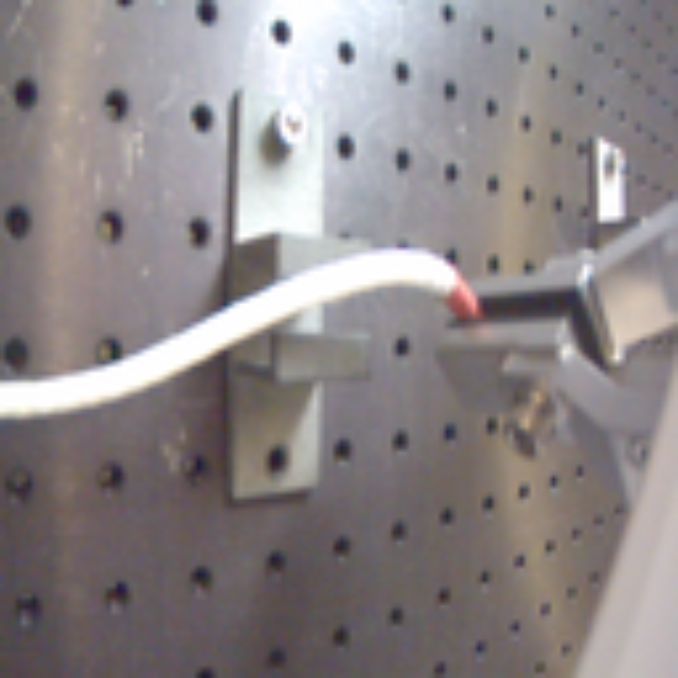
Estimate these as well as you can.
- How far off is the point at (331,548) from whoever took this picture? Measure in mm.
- 177 millimetres.
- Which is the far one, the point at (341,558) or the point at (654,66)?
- The point at (654,66).
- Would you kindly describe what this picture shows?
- A white cord with a red end runs past a metal bracket towards a gripper, in front of a metal board full of evenly spaced holes.
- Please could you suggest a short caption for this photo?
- White cord at a perforated metal board
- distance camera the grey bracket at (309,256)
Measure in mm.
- 136 millimetres.
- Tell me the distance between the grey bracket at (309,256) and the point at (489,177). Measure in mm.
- 114 millimetres.
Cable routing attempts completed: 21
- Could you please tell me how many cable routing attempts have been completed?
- 21 cable routing attempts have been completed.
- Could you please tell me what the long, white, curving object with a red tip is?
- It looks like a white cable or cord with a red end.
